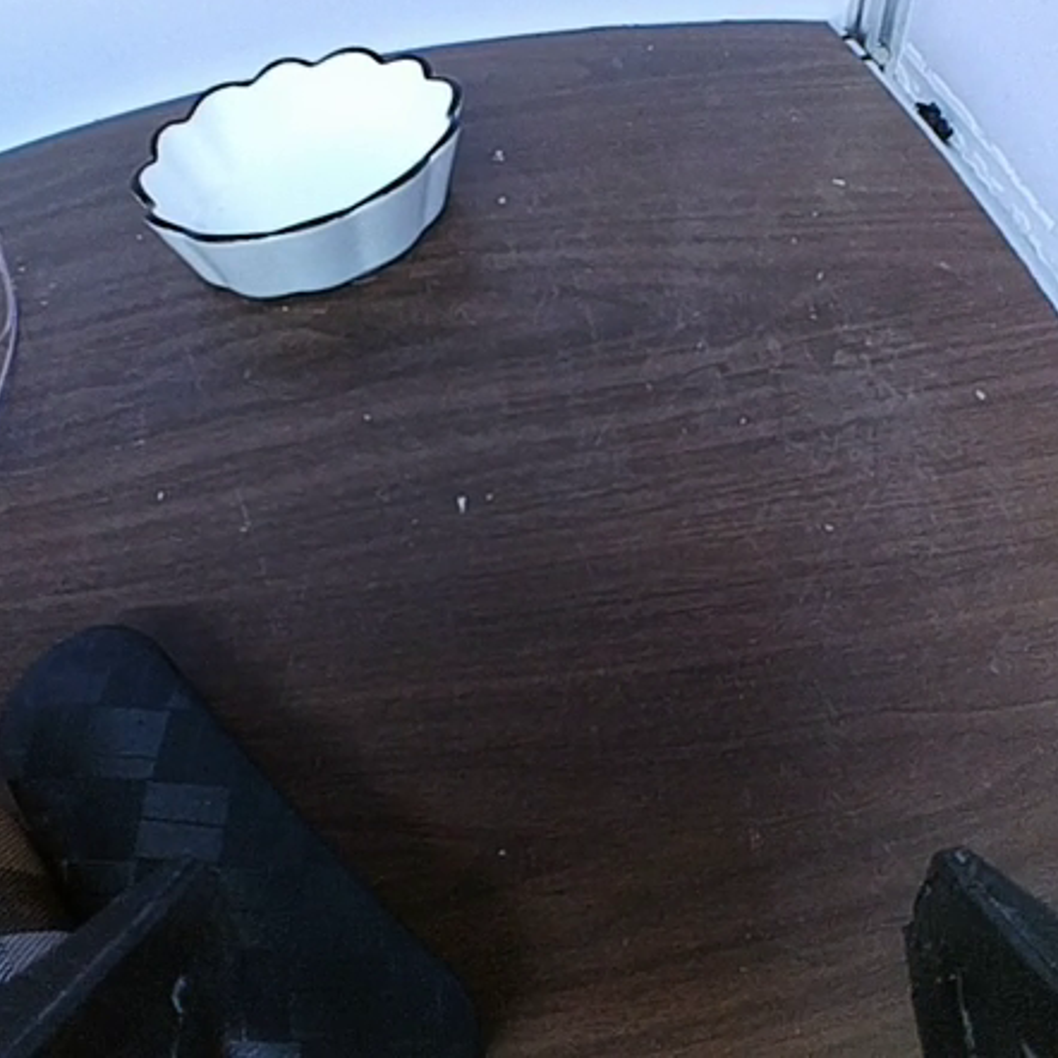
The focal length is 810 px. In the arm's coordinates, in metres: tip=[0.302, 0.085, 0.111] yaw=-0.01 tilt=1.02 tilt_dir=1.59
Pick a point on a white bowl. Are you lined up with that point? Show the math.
White bowl: at (295, 168)
Going straight down, the gripper lands at: (593, 942)
Gap right in the image ≈ -0.126 m
Gap up in the image ≈ 0.306 m
Image right, in the arm's axes = (cos(yaw), sin(yaw)) = (cos(-0.01), sin(-0.01)) = (1.000, -0.010)
Image up, in the arm's axes = (-sin(yaw), cos(yaw)) = (0.010, 1.000)
Move = gap right × image right + gap up × image up = -0.126 × (1.000, -0.010) + 0.306 × (0.010, 1.000) = (-0.123, 0.307) m
Target = tip + move = (0.302, 0.085) + (-0.123, 0.307) = (0.179, 0.392) m
Distance to move = √((-0.123)² + 0.307²) = 0.331 m
Lined up (within 0.02 m)? 0.331 ≥ 0.02, so no
